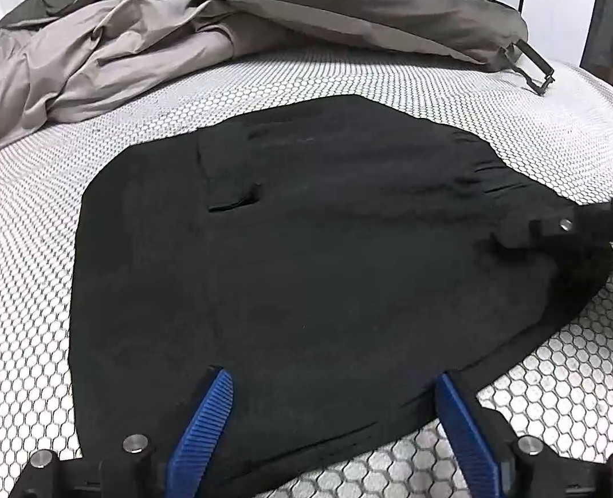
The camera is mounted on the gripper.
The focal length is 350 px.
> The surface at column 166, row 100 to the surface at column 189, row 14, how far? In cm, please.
20.3 cm
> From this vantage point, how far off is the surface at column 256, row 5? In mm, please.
557 mm
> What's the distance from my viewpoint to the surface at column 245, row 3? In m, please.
0.553 m
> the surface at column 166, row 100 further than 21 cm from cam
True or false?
True
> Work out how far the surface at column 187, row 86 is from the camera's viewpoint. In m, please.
0.538 m
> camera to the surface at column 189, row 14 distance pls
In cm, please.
52.1 cm
